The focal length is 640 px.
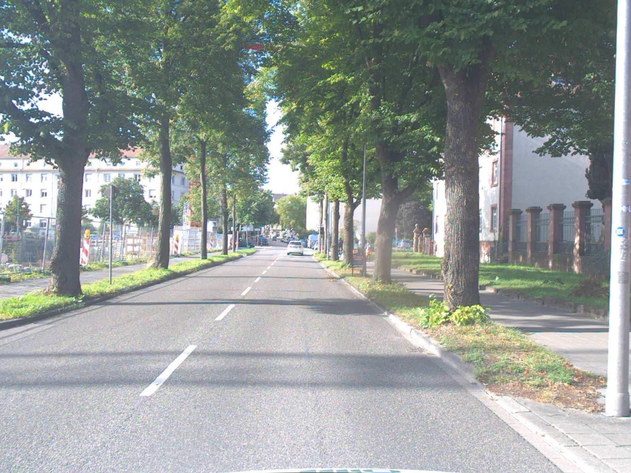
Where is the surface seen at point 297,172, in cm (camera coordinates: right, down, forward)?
(-159, -552, 5804)

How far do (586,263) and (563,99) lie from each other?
1359 cm

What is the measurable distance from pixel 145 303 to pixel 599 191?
960 inches

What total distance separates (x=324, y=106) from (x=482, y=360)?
75.4 feet

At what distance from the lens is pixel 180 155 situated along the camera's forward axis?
37.2m

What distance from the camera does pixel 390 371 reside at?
7.77m

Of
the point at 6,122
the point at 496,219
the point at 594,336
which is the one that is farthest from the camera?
the point at 496,219

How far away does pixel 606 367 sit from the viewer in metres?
7.89

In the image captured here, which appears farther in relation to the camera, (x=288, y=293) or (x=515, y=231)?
(x=515, y=231)

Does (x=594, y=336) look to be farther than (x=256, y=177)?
No

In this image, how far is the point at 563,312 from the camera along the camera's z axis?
14511 mm

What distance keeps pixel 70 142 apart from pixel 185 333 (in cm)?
665

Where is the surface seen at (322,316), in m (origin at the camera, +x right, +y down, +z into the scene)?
(0.15, 1.63, 13.55)

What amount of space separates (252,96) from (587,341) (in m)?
27.6

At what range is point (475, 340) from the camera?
9302 millimetres

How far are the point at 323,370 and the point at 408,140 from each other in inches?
535

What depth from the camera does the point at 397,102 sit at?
21.0 m

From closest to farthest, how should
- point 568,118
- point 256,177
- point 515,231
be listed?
1. point 568,118
2. point 515,231
3. point 256,177

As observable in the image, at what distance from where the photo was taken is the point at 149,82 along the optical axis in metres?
17.9

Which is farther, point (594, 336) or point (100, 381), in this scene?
point (594, 336)

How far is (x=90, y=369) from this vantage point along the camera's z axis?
7751 millimetres

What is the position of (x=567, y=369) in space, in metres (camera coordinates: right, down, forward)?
(2.90, 1.46, 7.35)

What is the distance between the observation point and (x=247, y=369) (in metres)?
7.72
